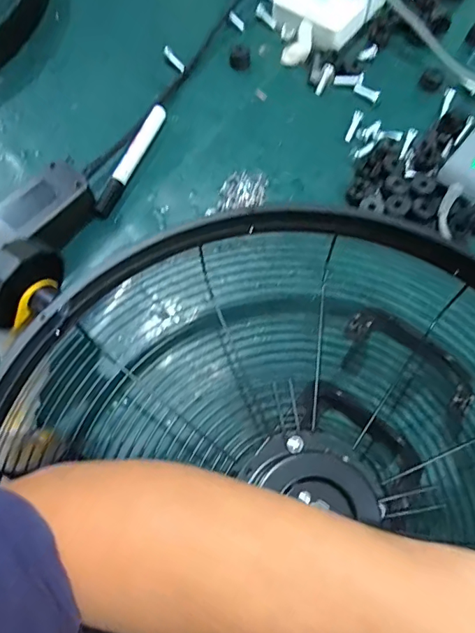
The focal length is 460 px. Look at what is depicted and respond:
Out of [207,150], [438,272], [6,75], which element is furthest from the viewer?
[6,75]

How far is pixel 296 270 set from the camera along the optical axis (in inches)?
15.87

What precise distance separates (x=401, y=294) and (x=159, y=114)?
1.079 ft

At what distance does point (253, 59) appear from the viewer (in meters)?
0.549

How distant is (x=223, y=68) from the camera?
544mm

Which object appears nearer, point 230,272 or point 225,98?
point 230,272

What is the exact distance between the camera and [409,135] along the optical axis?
0.510 meters

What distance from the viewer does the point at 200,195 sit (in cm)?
49.2

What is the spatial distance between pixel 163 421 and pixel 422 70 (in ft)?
1.609

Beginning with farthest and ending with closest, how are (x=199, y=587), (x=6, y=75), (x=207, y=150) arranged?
(x=6, y=75) > (x=207, y=150) > (x=199, y=587)

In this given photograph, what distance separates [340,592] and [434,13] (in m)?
0.623

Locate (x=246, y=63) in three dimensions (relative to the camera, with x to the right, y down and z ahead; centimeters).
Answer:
(1.0, -29.5, 54.0)

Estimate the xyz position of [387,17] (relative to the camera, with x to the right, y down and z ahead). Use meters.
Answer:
(0.178, -0.355, 0.547)

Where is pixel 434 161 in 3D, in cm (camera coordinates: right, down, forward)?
(20.4, -16.1, 47.9)

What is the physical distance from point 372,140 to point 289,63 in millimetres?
138

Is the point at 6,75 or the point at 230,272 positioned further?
the point at 6,75

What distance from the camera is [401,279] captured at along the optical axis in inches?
15.53

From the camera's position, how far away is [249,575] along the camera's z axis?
0.746ft

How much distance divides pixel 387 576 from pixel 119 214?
395 mm

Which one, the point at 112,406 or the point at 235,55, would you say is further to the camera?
the point at 235,55

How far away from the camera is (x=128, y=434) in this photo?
1.332 feet

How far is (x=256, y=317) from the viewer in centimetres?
42.8

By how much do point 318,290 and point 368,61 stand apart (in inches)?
12.41
